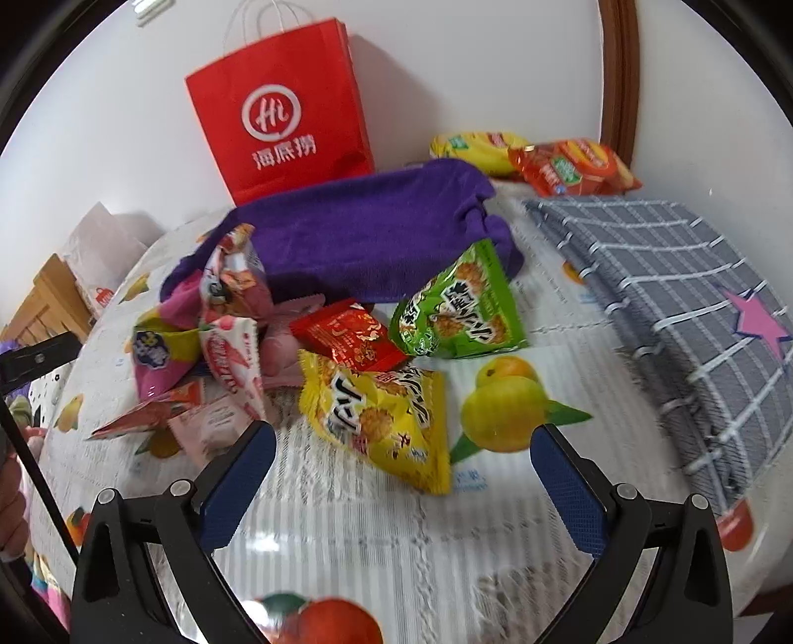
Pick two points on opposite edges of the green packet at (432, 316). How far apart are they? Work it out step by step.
True size ≈ 7.6 cm
Opposite edges: (389, 331), (509, 291)
Size in pixels = √((509 − 389)² + (331 − 291)²) = 126 px
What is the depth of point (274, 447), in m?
0.10
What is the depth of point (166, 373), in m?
0.20
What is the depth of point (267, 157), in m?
0.35
